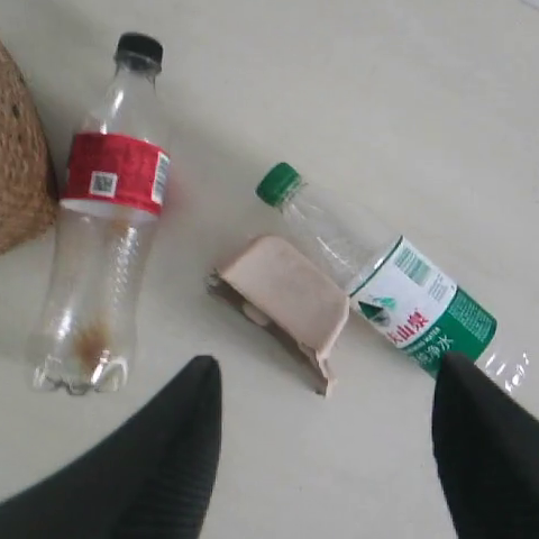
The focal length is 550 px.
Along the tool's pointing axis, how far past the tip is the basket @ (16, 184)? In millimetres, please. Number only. 201
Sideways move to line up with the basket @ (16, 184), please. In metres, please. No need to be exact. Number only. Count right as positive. -0.17
